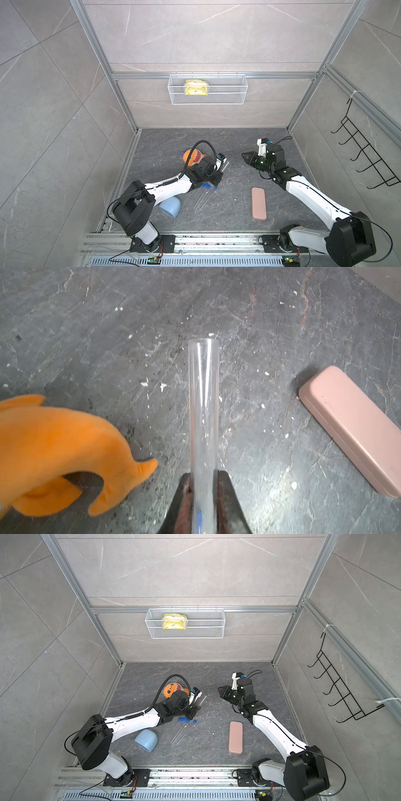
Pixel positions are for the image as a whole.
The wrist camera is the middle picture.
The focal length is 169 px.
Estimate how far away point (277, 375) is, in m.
0.261
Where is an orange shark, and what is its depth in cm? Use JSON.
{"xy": [43, 448], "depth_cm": 13.9}
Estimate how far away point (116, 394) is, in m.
0.217
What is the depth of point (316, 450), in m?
0.227
